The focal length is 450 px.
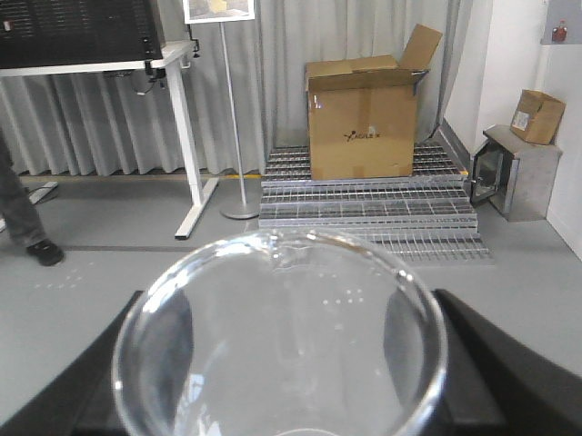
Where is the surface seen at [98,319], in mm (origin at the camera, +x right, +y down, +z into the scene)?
(-726, 447, 1721)

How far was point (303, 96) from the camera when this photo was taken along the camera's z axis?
2651mm

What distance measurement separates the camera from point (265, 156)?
273.3 cm

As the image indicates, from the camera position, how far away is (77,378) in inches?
3.33

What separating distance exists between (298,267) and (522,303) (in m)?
1.780

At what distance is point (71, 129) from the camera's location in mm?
2755

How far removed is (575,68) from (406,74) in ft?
2.324

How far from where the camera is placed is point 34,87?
105.59 inches

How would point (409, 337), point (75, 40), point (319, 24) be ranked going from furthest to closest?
point (319, 24), point (75, 40), point (409, 337)

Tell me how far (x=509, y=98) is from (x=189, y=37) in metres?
1.699

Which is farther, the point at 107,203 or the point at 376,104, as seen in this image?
the point at 107,203

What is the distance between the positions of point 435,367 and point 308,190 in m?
2.107

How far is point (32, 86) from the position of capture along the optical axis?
2.678m

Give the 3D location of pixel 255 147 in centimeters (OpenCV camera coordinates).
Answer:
(-20.3, -33.3, 271.8)

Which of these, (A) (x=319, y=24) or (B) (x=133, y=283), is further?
(A) (x=319, y=24)

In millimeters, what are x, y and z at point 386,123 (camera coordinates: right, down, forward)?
(443, -361, 2042)

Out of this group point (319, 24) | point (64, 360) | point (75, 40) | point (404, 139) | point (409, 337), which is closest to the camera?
point (409, 337)

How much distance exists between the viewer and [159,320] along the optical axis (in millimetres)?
103

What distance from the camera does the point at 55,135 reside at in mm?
2829

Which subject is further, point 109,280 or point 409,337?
point 109,280

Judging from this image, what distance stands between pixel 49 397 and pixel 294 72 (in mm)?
2643

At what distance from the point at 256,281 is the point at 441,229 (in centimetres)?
200.4

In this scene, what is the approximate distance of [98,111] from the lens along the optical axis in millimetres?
2704
